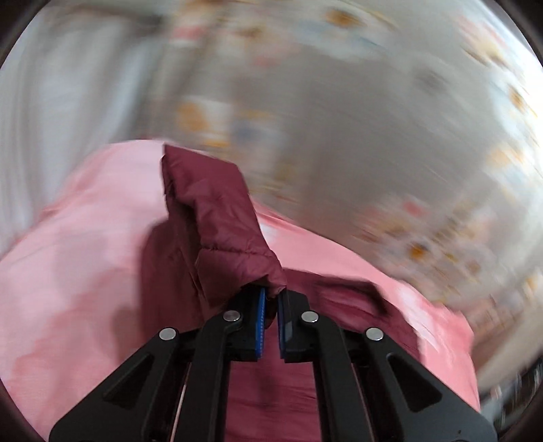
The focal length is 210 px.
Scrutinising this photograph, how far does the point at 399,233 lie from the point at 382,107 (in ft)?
1.13

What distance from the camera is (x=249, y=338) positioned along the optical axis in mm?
70

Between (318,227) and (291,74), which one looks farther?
(318,227)

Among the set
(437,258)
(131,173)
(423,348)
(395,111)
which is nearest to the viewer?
(395,111)

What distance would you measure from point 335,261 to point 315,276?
0.374ft

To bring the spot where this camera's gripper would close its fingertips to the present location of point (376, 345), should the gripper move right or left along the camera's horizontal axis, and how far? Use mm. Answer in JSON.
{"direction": "right", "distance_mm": 38}

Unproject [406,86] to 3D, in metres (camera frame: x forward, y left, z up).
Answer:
(0.294, -0.276, 0.274)

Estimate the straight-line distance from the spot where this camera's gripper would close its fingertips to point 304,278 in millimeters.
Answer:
339

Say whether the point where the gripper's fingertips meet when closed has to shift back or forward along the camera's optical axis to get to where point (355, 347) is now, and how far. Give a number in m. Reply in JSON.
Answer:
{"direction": "back", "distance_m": 0.065}

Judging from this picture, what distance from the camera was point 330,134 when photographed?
415 mm

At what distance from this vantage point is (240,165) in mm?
544

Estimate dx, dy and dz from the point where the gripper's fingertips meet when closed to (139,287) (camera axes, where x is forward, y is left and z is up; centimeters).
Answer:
(15.6, 22.0, -7.7)

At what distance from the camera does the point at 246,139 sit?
0.49 meters

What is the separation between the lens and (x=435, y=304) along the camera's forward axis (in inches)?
24.16

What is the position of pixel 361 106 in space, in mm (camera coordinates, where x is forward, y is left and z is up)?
(355, -186, 235)

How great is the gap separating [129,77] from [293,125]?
0.41 meters

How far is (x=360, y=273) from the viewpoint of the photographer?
55.4 centimetres

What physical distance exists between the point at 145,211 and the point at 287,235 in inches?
14.26

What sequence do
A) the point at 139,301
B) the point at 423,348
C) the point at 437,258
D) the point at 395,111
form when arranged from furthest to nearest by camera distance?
the point at 437,258, the point at 423,348, the point at 395,111, the point at 139,301

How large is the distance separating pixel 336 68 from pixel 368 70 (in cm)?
6.6

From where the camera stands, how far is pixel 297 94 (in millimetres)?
385

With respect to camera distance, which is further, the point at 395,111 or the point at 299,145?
the point at 299,145

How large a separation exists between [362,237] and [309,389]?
0.43 m

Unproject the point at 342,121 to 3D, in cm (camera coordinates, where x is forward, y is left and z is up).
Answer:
(38.9, -15.0, 20.9)

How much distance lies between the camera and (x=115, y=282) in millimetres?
269

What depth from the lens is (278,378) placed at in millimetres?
256

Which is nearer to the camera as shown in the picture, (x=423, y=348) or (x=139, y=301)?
(x=139, y=301)
